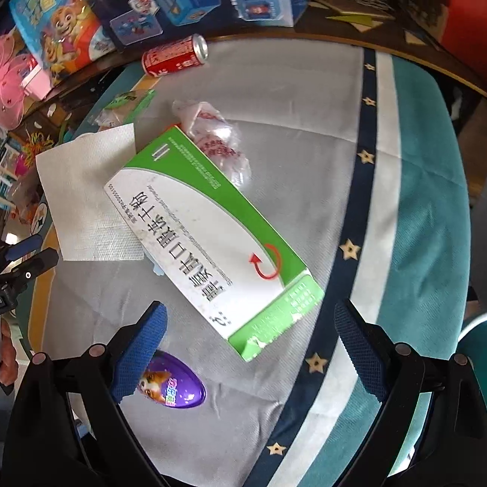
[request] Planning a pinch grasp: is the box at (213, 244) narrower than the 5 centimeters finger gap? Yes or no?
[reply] no
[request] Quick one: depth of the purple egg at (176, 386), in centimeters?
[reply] 14.6 centimeters
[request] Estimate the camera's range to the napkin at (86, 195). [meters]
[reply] 0.191 meters
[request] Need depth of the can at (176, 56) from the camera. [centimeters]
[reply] 24.3 centimeters
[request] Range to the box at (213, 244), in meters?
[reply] 0.139 meters
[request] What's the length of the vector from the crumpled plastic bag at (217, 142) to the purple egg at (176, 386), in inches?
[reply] 7.8 inches
